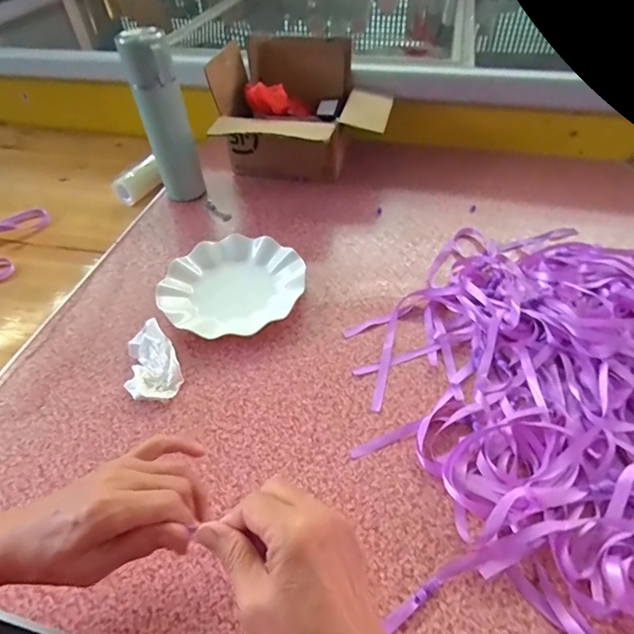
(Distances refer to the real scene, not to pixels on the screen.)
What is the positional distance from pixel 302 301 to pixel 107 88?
81.2cm

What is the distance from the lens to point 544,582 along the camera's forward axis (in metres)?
0.34

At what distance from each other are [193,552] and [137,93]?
576 millimetres

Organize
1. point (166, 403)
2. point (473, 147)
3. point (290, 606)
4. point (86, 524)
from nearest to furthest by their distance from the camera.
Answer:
point (290, 606)
point (86, 524)
point (166, 403)
point (473, 147)

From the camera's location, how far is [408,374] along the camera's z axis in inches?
18.75

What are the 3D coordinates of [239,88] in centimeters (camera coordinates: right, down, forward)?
(-13.0, -38.3, 71.5)

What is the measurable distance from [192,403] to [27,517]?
187 millimetres

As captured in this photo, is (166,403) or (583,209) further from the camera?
(583,209)

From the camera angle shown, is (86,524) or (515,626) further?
(515,626)

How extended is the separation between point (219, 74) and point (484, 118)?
43.6 centimetres

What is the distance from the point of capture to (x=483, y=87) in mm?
677

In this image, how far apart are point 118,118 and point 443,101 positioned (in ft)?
2.71

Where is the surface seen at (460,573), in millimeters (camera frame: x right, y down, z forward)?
(116, 207, 345)

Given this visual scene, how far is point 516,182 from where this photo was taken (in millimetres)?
709

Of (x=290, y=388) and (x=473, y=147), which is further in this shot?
(x=473, y=147)

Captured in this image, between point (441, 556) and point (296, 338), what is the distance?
27.2cm

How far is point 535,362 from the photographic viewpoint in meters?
0.46

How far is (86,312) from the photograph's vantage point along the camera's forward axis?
55.7 cm

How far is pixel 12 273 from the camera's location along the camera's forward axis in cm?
66.1

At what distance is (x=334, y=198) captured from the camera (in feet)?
2.28

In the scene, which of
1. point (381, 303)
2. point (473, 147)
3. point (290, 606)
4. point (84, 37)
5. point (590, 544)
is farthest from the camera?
point (84, 37)

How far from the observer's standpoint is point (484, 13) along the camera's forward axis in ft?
5.65

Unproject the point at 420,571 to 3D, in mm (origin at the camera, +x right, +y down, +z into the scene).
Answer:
(85, 208, 349)
